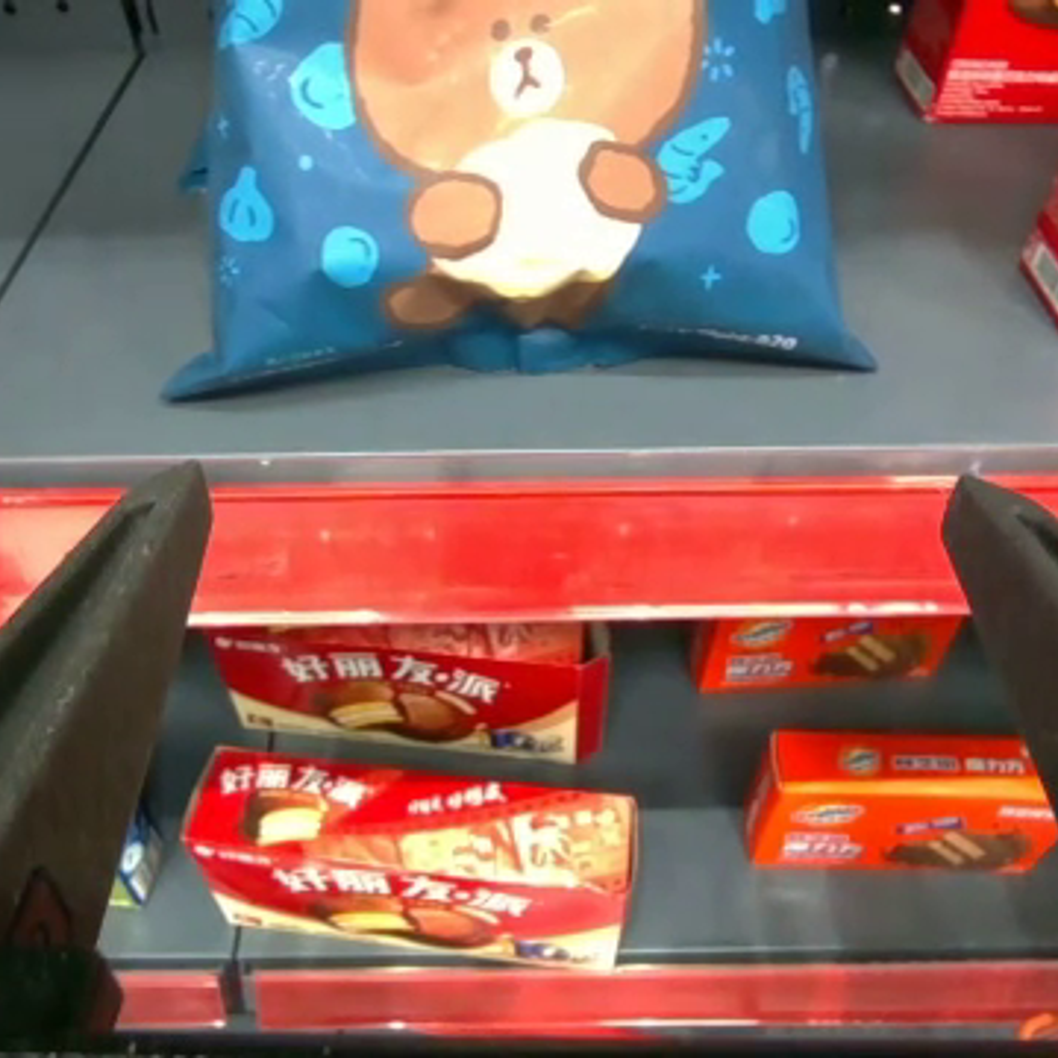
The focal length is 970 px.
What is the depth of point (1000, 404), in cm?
27.7
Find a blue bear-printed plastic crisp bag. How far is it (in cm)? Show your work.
Position in the image: (509, 174)
Edge pixels: (206, 199), (823, 170)
Apparent size = sqrt((823 - 206)**2 + (199 - 170)**2) = 618 px
Physical size ~ 16.1 cm
Depth = focal length * physical size / apparent size = 970 * 16.1 / 618 = 25.3 cm
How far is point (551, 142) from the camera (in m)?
0.233
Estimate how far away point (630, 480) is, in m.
0.266
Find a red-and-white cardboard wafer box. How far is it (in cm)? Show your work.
Position in the image: (451, 865)
Edge pixels: (186, 832), (629, 886)
Apparent size = sqrt((629 - 186)**2 + (886 - 832)**2) = 446 px
Physical size ~ 23.6 cm
Depth = focal length * physical size / apparent size = 970 * 23.6 / 446 = 51.3 cm
